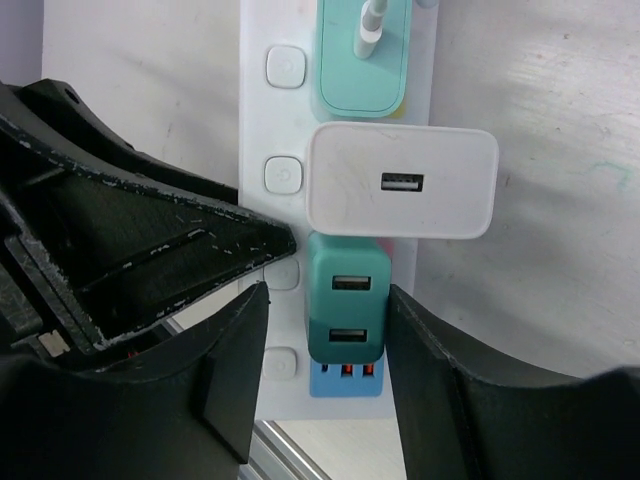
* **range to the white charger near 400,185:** 113 mm.
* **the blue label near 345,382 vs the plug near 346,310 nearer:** The plug.
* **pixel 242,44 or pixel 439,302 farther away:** Pixel 439,302.
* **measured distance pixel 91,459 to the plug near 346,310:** 90 mm.
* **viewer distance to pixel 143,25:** 309 mm.
